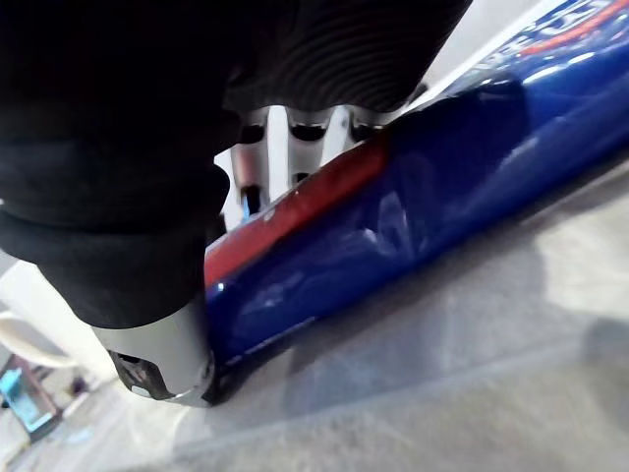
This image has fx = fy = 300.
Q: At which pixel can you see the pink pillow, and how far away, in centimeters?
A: not in this picture
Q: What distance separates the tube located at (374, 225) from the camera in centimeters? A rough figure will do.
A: 9 centimetres
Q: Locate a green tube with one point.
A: no green tube visible
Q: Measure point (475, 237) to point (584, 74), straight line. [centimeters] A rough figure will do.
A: 5 centimetres
